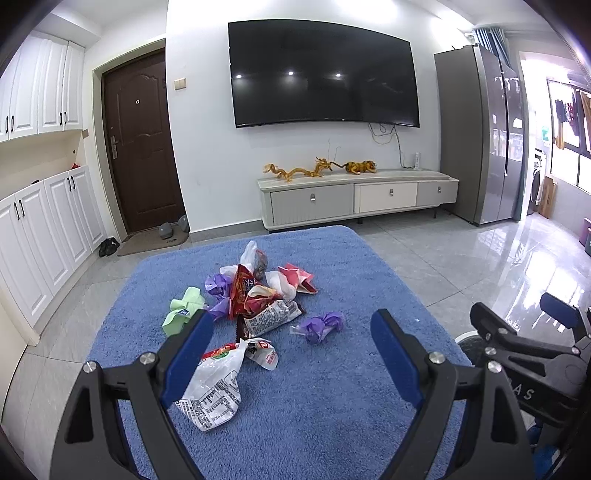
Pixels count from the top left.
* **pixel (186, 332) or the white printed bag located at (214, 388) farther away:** the white printed bag located at (214, 388)
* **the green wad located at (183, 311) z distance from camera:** 30.8 centimeters
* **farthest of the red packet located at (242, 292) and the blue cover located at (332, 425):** the red packet
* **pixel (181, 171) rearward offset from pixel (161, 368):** 141.1 centimeters
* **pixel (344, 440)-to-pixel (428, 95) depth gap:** 135.5 centimeters
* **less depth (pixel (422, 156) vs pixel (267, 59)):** pixel (267, 59)
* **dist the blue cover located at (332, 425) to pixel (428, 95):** 248.1 centimeters
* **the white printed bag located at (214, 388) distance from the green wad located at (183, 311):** 14.2 centimeters
